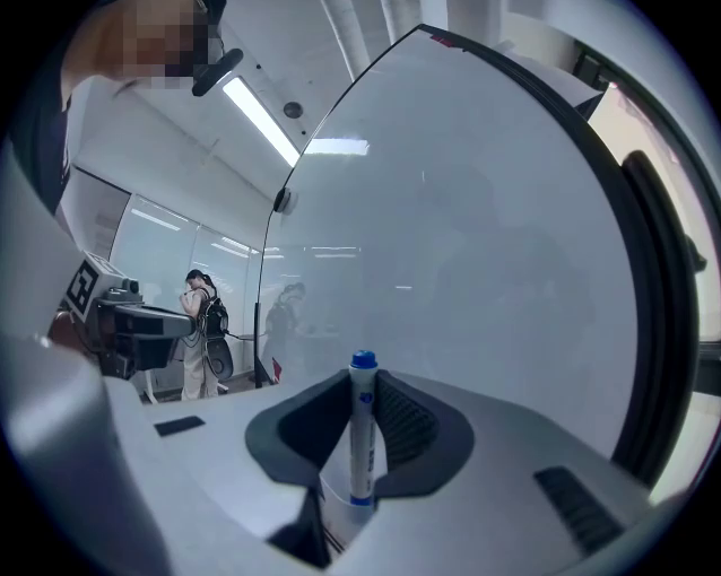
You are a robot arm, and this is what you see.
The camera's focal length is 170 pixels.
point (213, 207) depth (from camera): 212.1 cm.
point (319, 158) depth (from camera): 38.9 cm.
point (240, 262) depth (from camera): 277.3 cm.
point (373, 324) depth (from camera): 17.4 cm.
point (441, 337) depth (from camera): 11.6 cm.
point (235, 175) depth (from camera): 237.6 cm.
